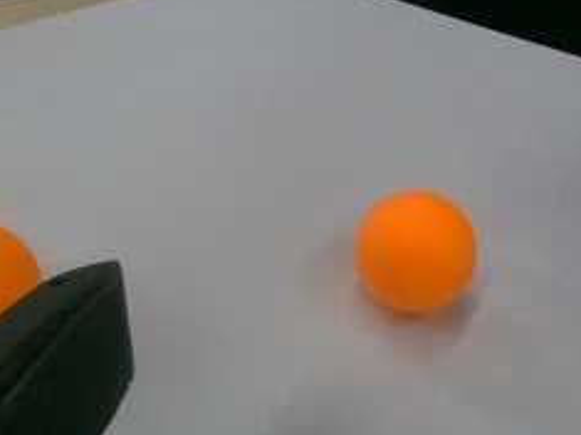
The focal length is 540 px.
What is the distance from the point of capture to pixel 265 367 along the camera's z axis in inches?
6.43

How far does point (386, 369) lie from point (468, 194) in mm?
106

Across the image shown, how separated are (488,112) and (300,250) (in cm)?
15.7

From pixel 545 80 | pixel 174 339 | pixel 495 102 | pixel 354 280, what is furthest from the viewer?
pixel 545 80

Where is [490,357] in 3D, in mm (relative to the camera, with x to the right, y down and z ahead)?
(66, 46, 170)

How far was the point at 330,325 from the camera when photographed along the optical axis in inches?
6.96

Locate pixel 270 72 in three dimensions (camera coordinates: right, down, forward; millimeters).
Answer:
(-11, -83, 314)

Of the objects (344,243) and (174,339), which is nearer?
(174,339)

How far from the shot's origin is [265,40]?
34.9cm

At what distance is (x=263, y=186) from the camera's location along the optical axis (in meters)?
0.233

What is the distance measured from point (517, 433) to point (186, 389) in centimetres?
9.8

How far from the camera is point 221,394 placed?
0.155 meters

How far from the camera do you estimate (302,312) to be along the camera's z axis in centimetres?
18.1

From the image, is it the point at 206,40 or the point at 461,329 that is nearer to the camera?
the point at 461,329

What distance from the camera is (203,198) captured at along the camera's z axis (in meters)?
0.224

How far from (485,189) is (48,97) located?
0.218 metres

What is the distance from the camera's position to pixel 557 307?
0.615 ft

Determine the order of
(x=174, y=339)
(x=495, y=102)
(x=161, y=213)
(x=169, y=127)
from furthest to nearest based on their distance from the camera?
(x=495, y=102)
(x=169, y=127)
(x=161, y=213)
(x=174, y=339)

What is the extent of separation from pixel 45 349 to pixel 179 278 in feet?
0.411

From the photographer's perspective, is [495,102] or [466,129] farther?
[495,102]

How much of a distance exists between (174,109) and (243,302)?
0.435 ft

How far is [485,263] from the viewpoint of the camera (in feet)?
0.668

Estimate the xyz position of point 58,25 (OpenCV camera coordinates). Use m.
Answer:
(-0.141, -0.117, 0.343)
